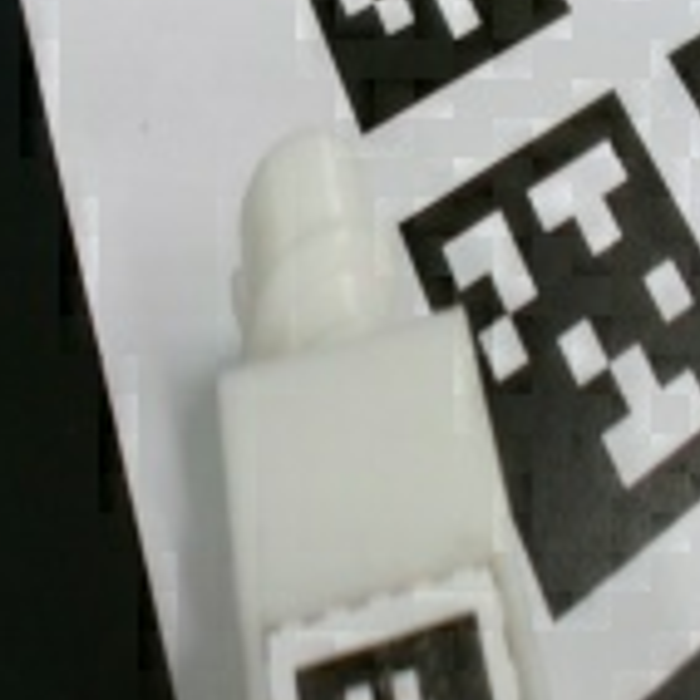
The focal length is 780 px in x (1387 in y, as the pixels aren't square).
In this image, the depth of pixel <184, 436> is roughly 120 mm.
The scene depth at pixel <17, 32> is 150 mm.
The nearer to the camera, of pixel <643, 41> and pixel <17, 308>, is pixel <17, 308>.
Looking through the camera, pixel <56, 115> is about 143 mm away.
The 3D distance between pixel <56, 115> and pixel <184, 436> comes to 48 mm.
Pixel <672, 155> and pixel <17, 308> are 117 mm apart.
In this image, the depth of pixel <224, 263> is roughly 132 mm.
